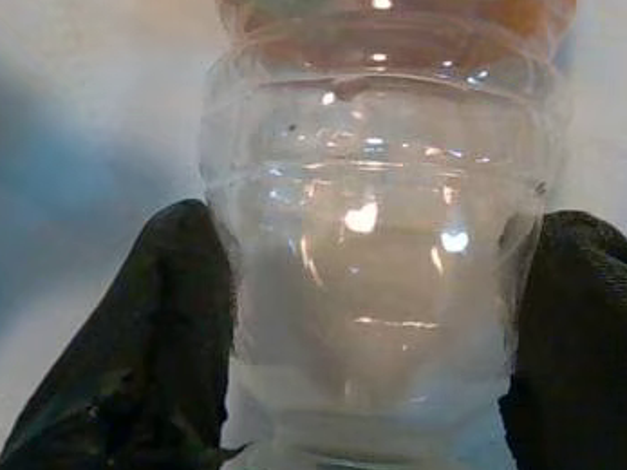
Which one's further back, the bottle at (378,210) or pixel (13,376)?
Pixel (13,376)
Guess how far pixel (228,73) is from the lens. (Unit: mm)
103 mm
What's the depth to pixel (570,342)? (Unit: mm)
79 mm
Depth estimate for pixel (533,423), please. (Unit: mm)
86 mm
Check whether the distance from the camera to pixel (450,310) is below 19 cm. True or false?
True
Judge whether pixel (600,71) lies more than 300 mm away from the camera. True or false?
False
